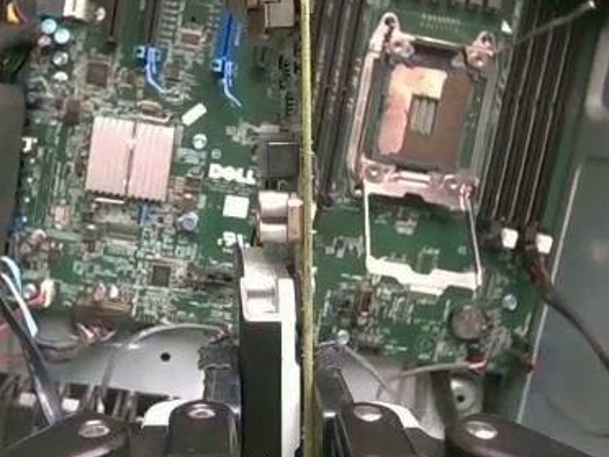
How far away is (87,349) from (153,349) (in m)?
0.039

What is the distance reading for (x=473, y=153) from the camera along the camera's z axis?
1.237 ft

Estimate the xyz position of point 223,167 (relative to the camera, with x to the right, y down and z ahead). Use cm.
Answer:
(-4.6, -3.4, 35.7)

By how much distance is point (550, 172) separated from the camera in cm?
38.4

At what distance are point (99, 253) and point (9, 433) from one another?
4.13 inches

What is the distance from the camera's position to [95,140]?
335mm

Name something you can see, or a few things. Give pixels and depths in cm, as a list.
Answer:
- motherboard (139, 108): 34.3 cm
- gpu (270, 312): 13.1 cm

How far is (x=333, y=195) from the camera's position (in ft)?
1.209

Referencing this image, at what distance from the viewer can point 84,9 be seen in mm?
317

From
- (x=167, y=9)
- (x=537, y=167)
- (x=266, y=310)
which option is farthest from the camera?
(x=537, y=167)

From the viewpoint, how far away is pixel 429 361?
40.1 centimetres

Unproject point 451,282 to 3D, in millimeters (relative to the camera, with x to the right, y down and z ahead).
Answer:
(73, 27, 337)

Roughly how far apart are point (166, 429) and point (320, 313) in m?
0.275

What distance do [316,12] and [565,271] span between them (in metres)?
0.201

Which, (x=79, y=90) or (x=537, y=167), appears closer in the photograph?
(x=79, y=90)

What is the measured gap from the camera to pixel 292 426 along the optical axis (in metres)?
0.128

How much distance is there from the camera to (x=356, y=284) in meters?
0.381

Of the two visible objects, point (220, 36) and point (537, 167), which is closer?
point (220, 36)
